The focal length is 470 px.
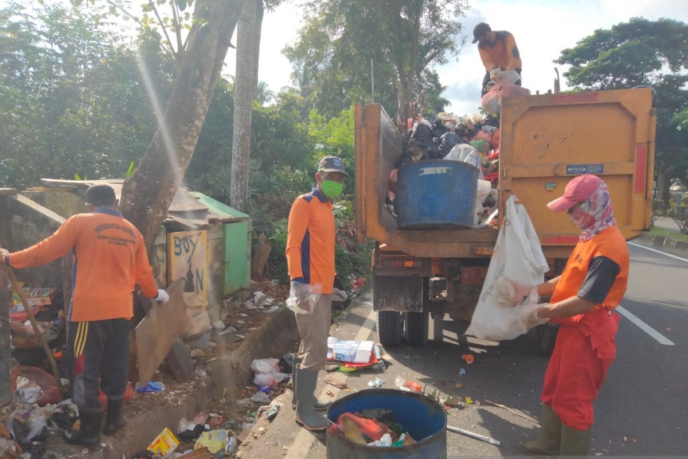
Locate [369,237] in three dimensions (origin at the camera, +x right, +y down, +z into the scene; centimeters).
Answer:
(23, 7, 431)

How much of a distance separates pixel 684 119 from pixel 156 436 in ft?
80.0

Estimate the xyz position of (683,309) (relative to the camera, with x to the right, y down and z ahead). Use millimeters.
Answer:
(5091, 1201, 7055)

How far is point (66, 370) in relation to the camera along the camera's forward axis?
371 cm

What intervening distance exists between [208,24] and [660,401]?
17.2 feet

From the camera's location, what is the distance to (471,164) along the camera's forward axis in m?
4.08

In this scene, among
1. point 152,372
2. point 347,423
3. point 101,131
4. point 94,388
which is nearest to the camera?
point 347,423

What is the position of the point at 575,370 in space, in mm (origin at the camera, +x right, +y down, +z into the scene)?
(1319, 803, 2680)

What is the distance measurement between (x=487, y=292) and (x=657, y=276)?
26.5ft

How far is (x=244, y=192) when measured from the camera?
8297 millimetres

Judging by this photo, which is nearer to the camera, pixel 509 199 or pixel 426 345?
pixel 509 199

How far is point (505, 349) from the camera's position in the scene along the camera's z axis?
5312 millimetres

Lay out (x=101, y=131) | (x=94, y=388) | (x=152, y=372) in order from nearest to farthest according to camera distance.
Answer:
1. (x=94, y=388)
2. (x=152, y=372)
3. (x=101, y=131)

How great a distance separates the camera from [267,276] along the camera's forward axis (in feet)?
25.4

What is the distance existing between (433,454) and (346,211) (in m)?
9.14

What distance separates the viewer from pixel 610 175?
4.14 metres

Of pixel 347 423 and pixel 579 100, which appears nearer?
pixel 347 423

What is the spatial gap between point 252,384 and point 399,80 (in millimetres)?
17323

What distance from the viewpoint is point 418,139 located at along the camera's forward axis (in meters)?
5.39

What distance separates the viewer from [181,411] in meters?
3.76

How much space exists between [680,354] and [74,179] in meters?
9.23

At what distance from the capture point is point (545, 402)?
2.97 metres

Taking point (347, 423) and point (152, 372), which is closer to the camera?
point (347, 423)
